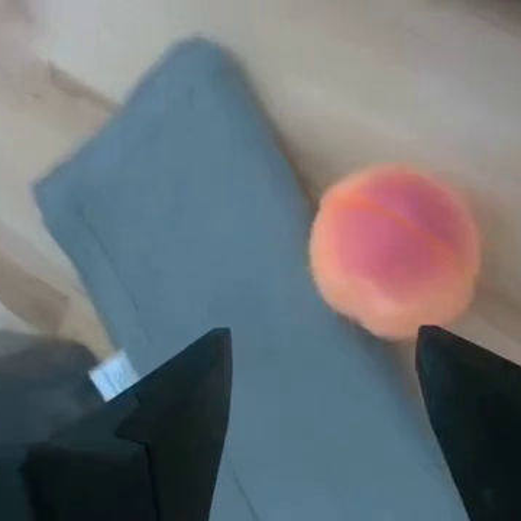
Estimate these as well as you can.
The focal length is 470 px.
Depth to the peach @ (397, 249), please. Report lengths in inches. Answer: The peach @ (397, 249) is at a depth of 5.1in.
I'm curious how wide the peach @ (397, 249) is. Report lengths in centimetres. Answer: The real width of the peach @ (397, 249) is roughly 5.0cm.
